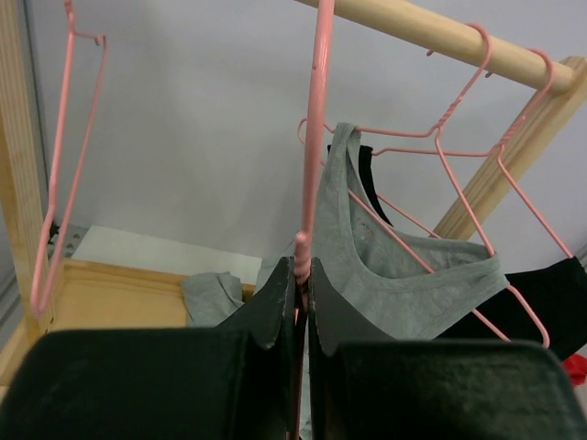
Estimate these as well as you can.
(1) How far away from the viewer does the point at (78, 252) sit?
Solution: Roughly 683 mm
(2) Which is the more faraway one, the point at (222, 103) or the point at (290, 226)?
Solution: The point at (290, 226)
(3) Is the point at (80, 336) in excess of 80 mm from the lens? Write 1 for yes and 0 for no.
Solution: 0
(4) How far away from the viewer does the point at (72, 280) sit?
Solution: Roughly 618 mm
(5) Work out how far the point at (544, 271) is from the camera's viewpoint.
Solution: Roughly 354 mm
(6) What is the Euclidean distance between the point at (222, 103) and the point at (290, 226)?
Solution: Roughly 296 mm
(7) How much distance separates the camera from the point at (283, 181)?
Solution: Roughly 701 mm
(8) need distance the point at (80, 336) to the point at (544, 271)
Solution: Roughly 419 mm
